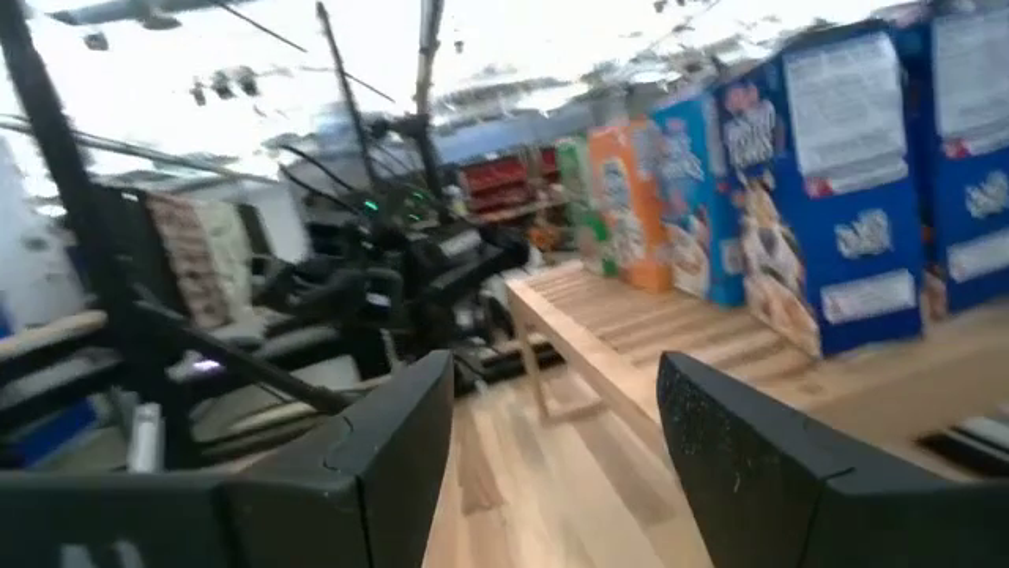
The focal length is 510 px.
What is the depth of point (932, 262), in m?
0.203
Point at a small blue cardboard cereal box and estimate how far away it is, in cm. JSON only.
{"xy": [811, 109], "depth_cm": 18.9}
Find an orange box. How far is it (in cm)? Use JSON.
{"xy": [625, 186], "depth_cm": 36.1}
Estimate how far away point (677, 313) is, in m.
0.300
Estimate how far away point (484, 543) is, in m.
0.408
